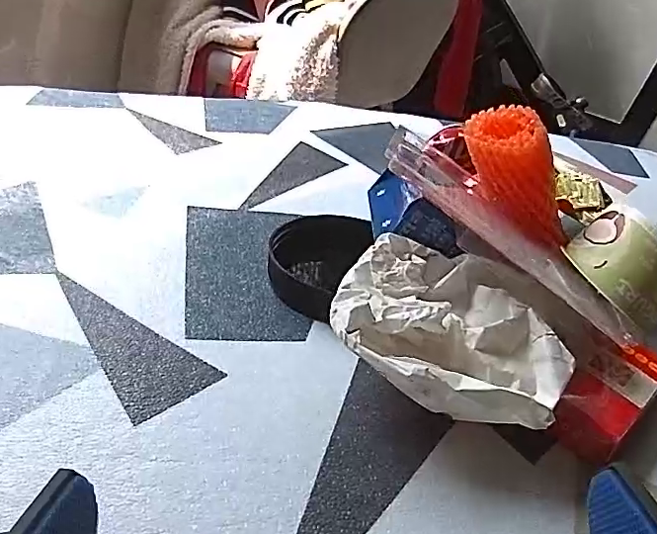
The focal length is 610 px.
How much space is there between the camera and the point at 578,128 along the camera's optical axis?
1071mm

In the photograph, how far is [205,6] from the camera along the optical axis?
1105mm

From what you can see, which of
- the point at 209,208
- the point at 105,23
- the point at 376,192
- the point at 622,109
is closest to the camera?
the point at 376,192

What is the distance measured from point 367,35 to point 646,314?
0.749 meters

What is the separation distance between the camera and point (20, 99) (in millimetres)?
562

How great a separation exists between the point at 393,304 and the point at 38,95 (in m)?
0.497

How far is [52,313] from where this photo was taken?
30.4 cm

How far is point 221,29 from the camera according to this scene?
1.047 metres

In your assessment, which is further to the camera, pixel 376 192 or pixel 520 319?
pixel 376 192

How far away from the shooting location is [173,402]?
0.879 feet

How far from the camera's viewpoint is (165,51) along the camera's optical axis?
1.095 m

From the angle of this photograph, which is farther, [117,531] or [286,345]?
[286,345]

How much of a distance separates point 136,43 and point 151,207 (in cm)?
89.7

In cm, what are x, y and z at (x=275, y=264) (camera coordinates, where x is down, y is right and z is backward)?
(-0.1, -3.0, -34.3)

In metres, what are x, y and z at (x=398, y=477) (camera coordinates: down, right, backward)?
(0.090, 0.030, -0.250)

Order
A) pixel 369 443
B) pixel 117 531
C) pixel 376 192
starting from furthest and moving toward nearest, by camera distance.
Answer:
pixel 376 192 → pixel 369 443 → pixel 117 531

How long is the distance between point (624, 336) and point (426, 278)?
4.37 inches

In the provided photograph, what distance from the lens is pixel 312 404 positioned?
0.280 m

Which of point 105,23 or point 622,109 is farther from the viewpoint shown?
point 622,109

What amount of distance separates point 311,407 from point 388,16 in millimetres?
848

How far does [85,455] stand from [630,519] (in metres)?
0.214

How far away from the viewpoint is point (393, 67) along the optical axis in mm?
1077

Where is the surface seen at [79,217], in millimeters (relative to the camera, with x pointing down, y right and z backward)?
(-35, -170, -391)
